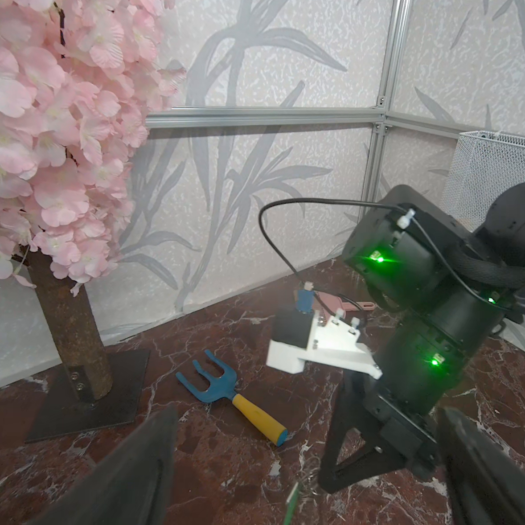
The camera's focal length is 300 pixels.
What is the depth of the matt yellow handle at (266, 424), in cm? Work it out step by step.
Actual size ≈ 10.2 cm
Opposite edges: (235, 396), (284, 440)
Size in pixels = √((284 - 235)² + (440 - 396)²) = 66 px
Distance from the camera = focal length · actual size / size in pixels = 300 · 10.2 / 66 = 46.4 cm
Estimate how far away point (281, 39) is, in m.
0.611
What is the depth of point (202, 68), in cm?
54.3
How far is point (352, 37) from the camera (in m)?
0.710
